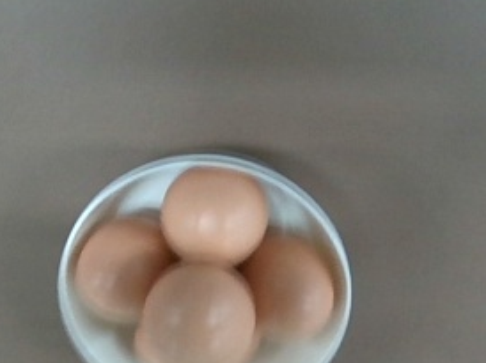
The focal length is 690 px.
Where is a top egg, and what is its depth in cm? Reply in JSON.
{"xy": [215, 215], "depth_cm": 25.9}
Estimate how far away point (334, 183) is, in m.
0.304
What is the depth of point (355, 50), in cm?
27.8
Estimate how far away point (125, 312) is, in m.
0.282
